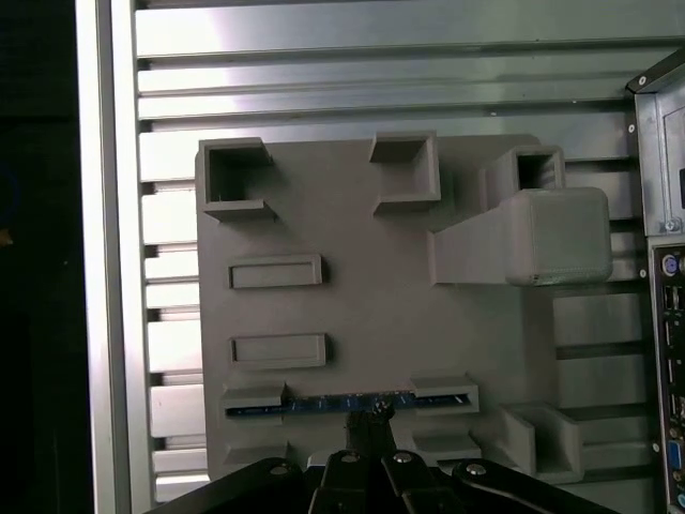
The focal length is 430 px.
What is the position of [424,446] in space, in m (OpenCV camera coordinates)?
(0.048, 0.106, 0.245)

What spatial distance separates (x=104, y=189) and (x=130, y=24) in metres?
0.107

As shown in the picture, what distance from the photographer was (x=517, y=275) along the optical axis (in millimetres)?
128

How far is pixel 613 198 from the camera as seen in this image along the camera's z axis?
0.273m

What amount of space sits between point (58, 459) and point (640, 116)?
128.7 centimetres

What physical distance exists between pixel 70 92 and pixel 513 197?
1251 mm

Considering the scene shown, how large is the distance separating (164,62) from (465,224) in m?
0.217

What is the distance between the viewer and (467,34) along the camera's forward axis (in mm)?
273

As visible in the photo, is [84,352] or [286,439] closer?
[286,439]

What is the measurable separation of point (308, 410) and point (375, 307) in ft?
0.233

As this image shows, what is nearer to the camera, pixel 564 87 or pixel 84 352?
pixel 564 87

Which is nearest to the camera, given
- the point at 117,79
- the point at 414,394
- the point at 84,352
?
the point at 414,394

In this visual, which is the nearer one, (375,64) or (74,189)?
(375,64)

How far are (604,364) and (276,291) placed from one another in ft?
0.700

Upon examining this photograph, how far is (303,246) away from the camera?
10.17 inches

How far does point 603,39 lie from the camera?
276 mm

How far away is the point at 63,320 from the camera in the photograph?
103.1 cm

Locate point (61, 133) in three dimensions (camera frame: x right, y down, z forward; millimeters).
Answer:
(-699, -324, 1049)

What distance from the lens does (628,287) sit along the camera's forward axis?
274 millimetres

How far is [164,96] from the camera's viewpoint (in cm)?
26.8

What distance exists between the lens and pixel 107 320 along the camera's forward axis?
10.24 inches

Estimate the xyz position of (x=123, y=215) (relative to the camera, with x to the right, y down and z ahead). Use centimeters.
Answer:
(-13.6, -2.9, 26.3)

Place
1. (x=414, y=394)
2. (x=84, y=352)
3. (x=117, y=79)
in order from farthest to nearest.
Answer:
(x=84, y=352)
(x=117, y=79)
(x=414, y=394)
